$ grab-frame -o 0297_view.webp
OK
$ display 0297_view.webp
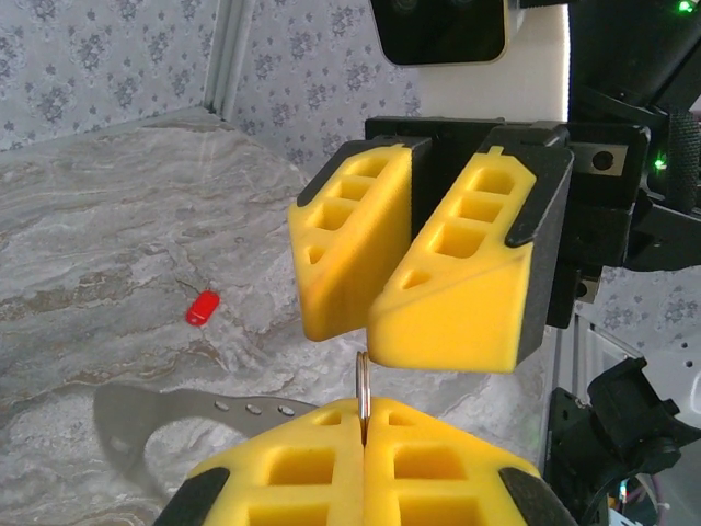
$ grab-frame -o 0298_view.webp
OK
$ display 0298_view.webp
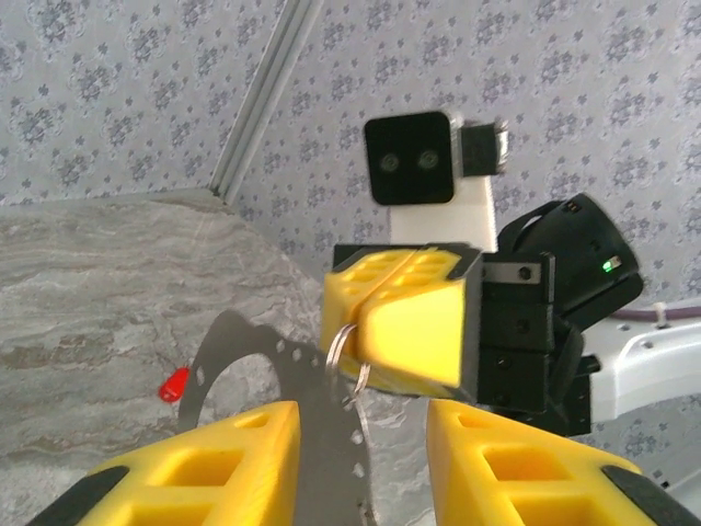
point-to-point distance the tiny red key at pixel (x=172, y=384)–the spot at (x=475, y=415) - 431 mm
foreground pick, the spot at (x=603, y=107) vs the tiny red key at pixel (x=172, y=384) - the tiny red key at pixel (x=172, y=384)
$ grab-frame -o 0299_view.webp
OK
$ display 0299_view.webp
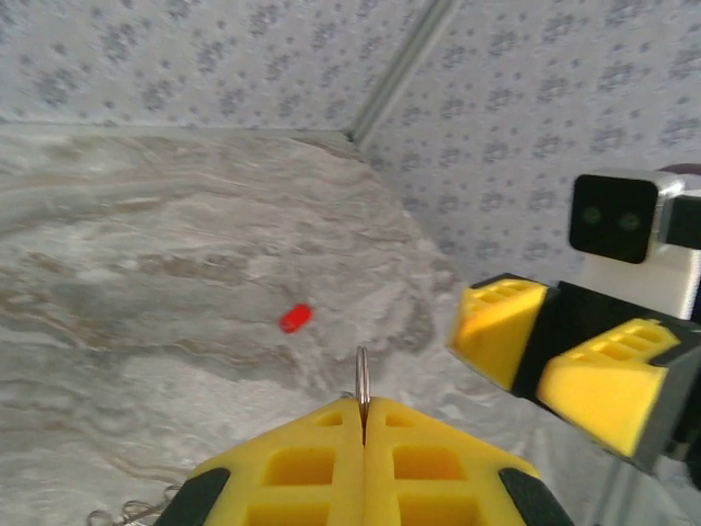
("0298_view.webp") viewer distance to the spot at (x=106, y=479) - 62 mm
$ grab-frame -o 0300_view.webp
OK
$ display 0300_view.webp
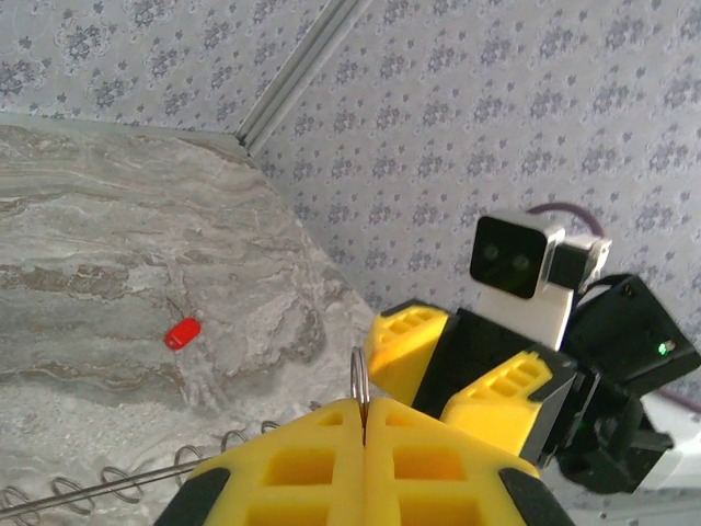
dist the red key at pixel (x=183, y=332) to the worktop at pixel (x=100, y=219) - 166 mm
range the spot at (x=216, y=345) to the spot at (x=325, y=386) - 157 mm
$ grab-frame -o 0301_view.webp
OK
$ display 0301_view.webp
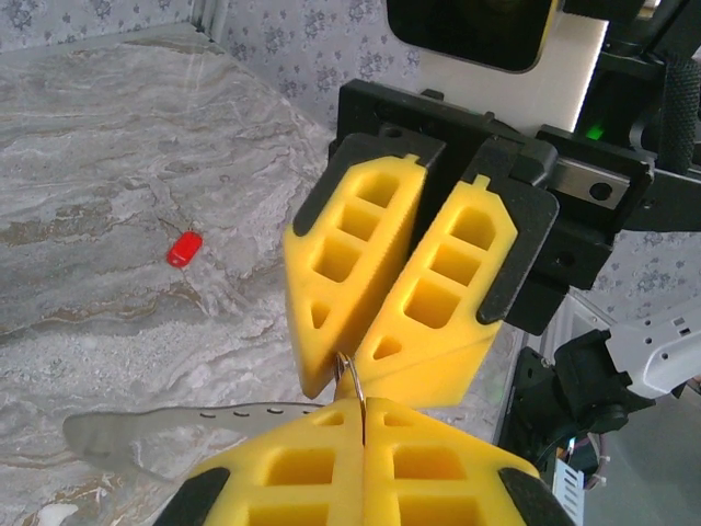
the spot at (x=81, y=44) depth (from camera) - 575 mm
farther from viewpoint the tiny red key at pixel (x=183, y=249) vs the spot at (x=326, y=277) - the tiny red key at pixel (x=183, y=249)
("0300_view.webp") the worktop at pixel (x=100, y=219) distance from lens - 486 mm
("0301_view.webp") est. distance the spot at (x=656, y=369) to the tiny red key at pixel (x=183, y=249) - 468 mm
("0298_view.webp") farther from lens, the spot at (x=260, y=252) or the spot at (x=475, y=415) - the spot at (x=260, y=252)
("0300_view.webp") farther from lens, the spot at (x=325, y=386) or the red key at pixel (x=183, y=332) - the spot at (x=325, y=386)
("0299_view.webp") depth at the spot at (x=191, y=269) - 462 mm
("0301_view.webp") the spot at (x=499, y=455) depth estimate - 66 mm
